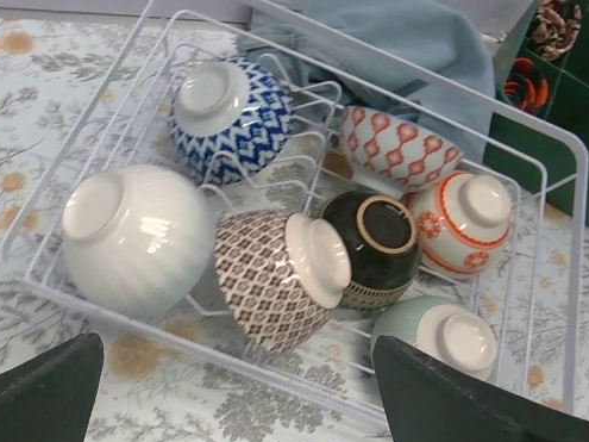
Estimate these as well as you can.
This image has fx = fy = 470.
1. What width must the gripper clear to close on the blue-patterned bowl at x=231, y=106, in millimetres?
102
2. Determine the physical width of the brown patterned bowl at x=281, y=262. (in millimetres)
94
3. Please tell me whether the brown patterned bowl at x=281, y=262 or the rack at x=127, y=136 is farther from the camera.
rack
